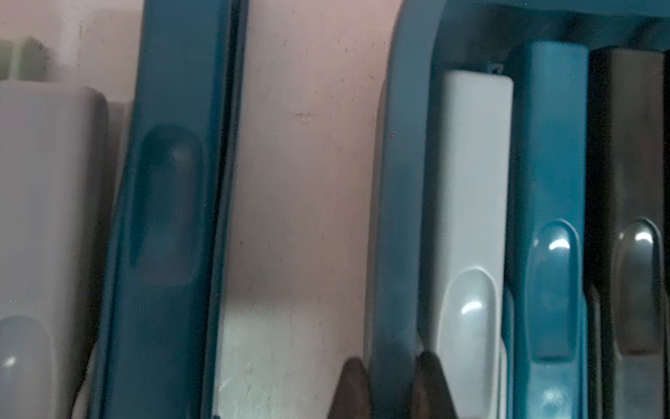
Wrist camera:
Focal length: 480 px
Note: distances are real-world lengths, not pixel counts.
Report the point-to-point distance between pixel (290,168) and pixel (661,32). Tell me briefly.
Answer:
0.129 m
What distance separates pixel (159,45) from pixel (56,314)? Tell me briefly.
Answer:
The distance is about 0.060 m.
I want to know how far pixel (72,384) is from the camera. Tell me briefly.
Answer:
Roughly 0.121 m.
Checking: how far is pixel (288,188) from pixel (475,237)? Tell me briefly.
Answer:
Close to 0.059 m.
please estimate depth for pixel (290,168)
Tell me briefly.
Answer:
Approximately 0.154 m.
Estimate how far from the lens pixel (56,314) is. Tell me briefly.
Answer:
The depth is 0.116 m.
